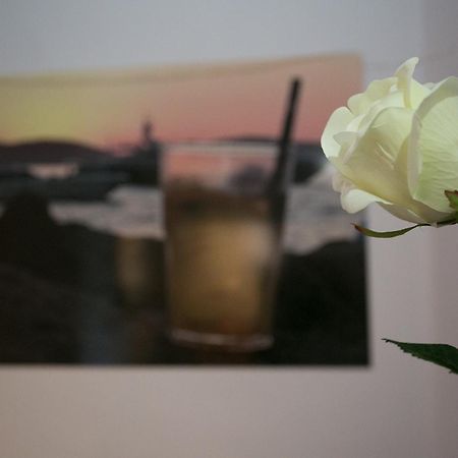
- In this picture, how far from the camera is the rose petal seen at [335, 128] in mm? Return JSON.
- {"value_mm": 318}
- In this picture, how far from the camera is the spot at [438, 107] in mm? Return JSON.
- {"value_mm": 298}
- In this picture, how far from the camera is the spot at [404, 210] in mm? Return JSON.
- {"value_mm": 300}
